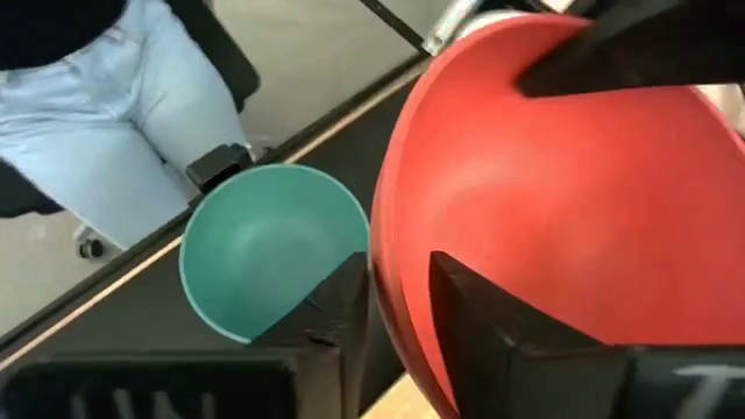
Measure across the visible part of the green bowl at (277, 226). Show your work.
True size ≈ 15.0 cm
Opposite edges: (189, 301), (338, 182)
Size in pixels = √((338 - 189)² + (301 - 182)²) = 191 px
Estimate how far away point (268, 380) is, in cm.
3.5
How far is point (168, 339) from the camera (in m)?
0.335
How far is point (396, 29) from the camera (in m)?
1.678
